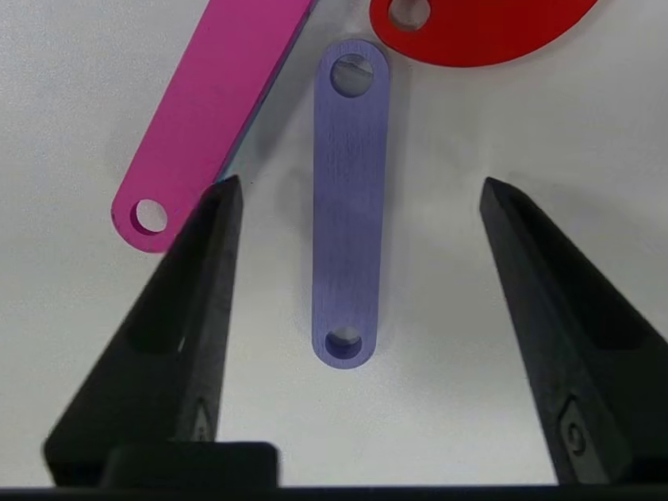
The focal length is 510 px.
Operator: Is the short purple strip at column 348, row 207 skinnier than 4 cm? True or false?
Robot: True.
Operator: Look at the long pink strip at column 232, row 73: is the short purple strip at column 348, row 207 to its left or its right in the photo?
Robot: Right.
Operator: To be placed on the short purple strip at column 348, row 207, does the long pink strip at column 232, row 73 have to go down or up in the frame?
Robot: Down.
